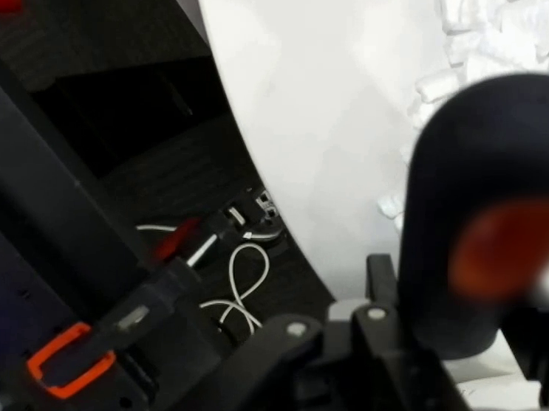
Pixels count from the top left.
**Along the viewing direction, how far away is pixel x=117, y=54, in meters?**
1.146

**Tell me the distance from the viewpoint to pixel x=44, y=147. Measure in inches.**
10.6

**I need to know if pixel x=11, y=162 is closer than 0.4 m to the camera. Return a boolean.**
true

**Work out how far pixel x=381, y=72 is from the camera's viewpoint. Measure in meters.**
0.306

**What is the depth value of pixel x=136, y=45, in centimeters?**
113.1

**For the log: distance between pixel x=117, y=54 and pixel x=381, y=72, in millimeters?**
943

